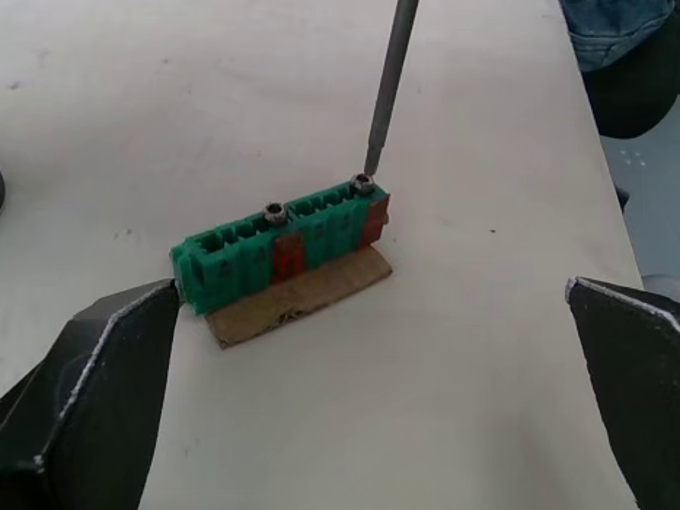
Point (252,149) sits 158 mm from the camera.
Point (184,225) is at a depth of 136 mm.
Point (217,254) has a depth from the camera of 112 mm.
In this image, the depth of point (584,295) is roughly 96 mm.
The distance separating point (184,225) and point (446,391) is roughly 71 mm.
